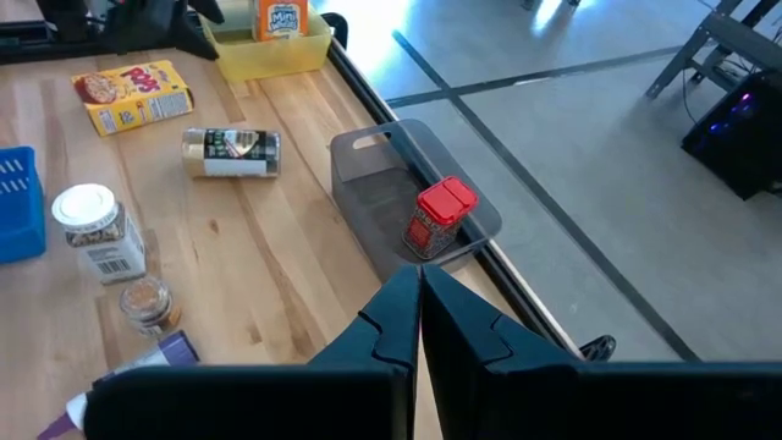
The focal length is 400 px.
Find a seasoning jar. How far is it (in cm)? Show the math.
Pixel: (224, 152)
Edges: (182, 152), (280, 152)
Apparent span = 280 - 182 = 98 px
Real span ≈ 11.1 cm
Depth = focal length × real span / apparent span = 400 × 11.1 / 98 = 45.3 cm
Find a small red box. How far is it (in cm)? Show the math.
Pixel: (446, 203)
Edges: (414, 252), (459, 181)
Apparent span = √((459 - 414)² + (252 - 181)²) = 84 px
Real span ≈ 10.0 cm
Depth = focal length × real span / apparent span = 400 × 10.0 / 84 = 47.6 cm
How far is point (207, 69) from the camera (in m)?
0.631
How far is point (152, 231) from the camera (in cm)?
44.8
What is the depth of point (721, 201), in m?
2.086
